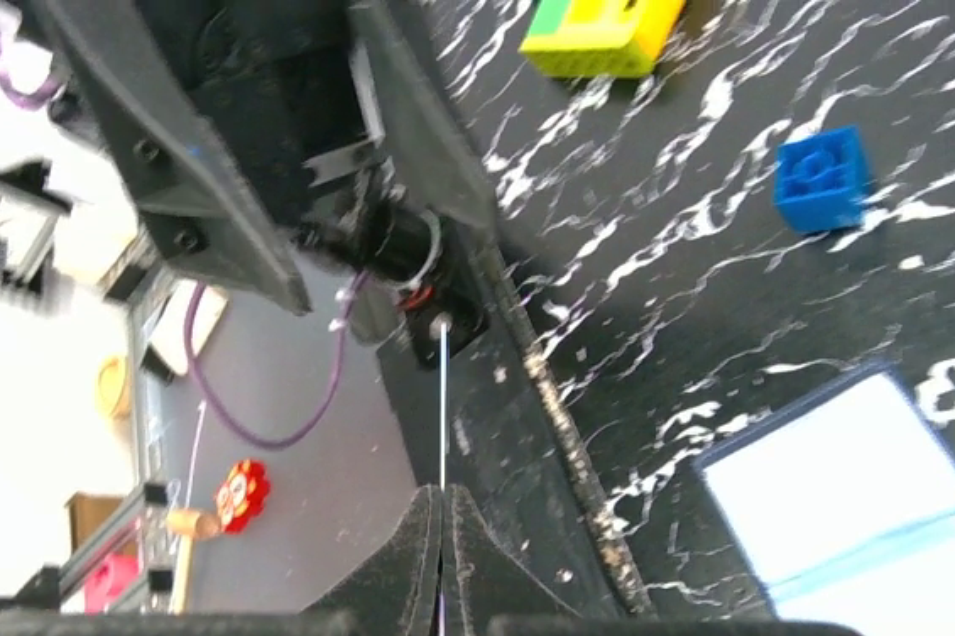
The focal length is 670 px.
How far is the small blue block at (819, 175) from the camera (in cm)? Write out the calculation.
Physical size: about 5.0 cm
Edges: (813, 134), (829, 232)
Apparent size = sqrt((829 - 813)^2 + (232 - 134)^2) = 99 px
Depth = focal length * physical size / apparent size = 670 * 5.0 / 99 = 33.8 cm
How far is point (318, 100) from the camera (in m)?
0.234
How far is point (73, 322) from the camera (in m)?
2.566
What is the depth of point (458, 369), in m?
0.505
